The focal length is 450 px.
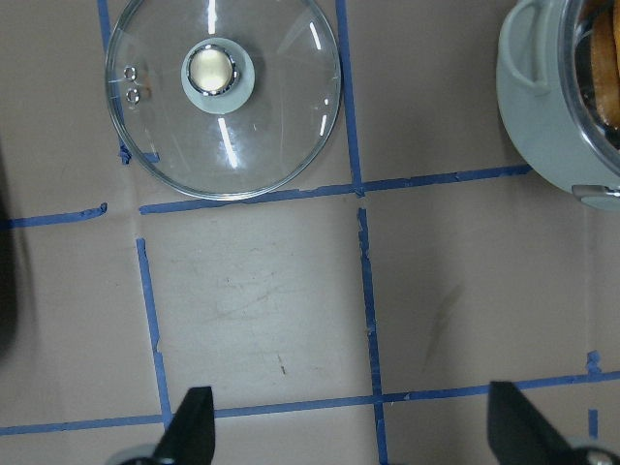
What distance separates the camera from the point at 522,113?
0.39 meters

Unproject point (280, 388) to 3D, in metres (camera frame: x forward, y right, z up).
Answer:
(0.503, -0.038, -0.176)

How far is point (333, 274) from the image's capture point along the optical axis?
0.48 metres

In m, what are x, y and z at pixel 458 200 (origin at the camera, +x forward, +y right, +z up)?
(0.472, 0.152, 0.033)

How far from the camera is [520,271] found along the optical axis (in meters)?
0.48

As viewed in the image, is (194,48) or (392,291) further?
(392,291)

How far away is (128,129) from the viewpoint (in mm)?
467

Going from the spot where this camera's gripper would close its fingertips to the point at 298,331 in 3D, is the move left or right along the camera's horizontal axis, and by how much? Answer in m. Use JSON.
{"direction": "left", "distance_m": 0.029}

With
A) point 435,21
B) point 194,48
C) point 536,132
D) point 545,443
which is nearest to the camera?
point 545,443

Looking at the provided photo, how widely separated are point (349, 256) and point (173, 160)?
211 mm

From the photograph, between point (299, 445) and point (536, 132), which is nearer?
point (536, 132)

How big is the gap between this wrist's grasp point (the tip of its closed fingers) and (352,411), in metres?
0.38

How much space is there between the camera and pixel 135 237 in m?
0.48

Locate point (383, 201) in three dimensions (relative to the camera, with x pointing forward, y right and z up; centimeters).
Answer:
(47.3, 7.3, 3.1)

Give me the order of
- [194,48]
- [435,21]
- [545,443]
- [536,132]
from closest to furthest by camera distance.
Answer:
[545,443]
[536,132]
[194,48]
[435,21]

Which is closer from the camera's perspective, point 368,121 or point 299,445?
point 368,121

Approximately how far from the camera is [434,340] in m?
0.49

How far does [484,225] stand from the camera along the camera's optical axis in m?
0.47

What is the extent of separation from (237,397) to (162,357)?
0.10 metres

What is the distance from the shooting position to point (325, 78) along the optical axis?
1.500 feet

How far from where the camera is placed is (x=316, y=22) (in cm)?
45.0

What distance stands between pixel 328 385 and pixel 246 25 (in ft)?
1.29

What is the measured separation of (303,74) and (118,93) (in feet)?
0.63

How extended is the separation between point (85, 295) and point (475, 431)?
461 mm

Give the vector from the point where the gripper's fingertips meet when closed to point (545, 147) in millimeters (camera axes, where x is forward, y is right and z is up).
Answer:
(226, 188, 131)

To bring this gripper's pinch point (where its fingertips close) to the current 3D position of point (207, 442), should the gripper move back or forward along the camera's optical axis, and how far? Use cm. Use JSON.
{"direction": "back", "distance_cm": 2.2}

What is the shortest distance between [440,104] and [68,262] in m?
0.43
